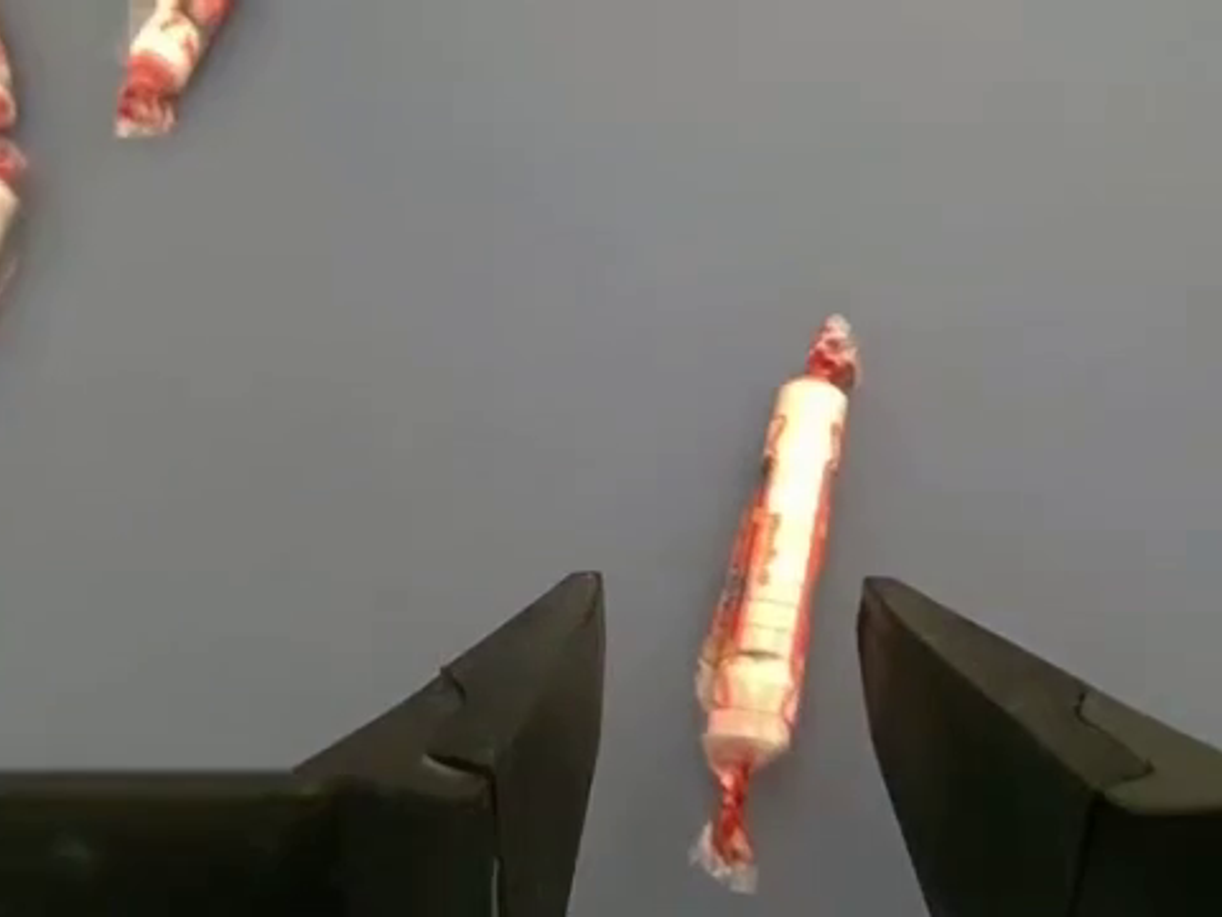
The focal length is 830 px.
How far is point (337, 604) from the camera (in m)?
0.142
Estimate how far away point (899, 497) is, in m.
0.146
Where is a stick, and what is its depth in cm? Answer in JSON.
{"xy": [762, 574], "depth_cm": 13.1}
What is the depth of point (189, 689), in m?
0.137
